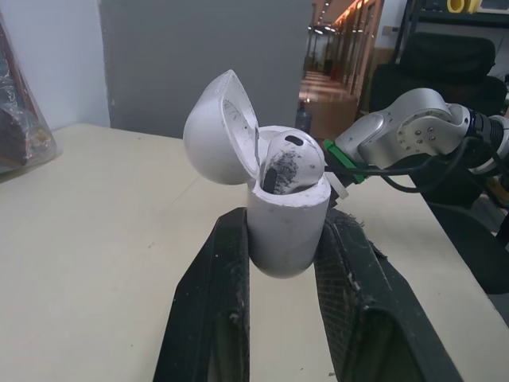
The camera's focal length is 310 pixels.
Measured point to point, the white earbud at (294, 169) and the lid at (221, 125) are 0.019 m apart.
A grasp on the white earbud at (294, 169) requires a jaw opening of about 0.014 m.
